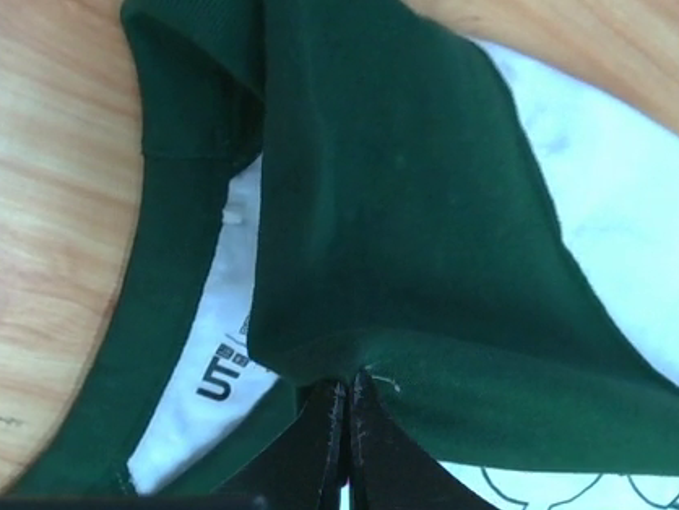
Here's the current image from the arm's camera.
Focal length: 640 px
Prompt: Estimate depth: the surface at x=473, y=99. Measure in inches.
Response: The depth is 8.0 inches.

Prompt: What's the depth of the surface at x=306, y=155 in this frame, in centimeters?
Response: Its depth is about 17.9 centimeters.

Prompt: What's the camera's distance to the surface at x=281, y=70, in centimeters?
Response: Depth: 17.4 centimeters.

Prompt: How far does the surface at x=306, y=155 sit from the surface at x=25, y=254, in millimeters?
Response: That's roughly 81 millimeters.

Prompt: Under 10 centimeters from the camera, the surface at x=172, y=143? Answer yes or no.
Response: no

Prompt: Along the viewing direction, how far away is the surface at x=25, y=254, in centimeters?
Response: Estimated at 17.3 centimeters.

